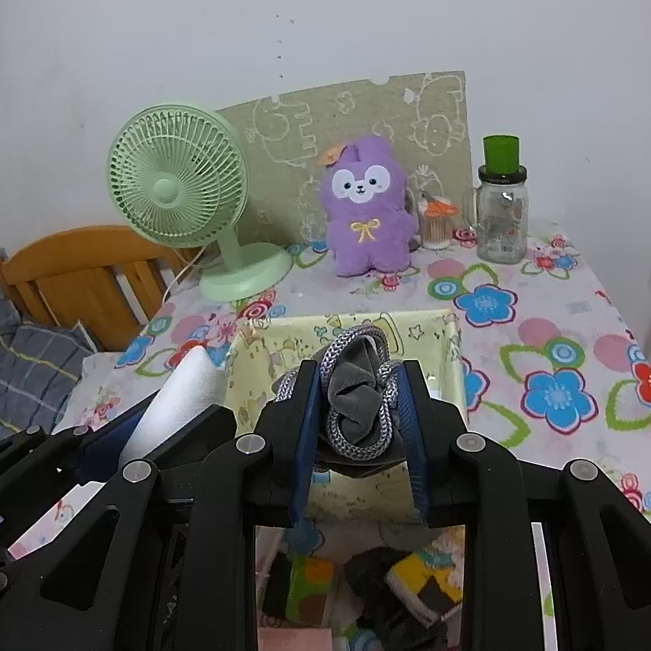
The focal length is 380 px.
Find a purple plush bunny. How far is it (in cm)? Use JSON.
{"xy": [362, 191], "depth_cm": 55.7}
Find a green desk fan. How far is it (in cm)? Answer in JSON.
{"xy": [177, 169], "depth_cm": 42.6}
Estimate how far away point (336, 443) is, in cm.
11.2
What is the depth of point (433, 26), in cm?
49.3
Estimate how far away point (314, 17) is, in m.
0.502
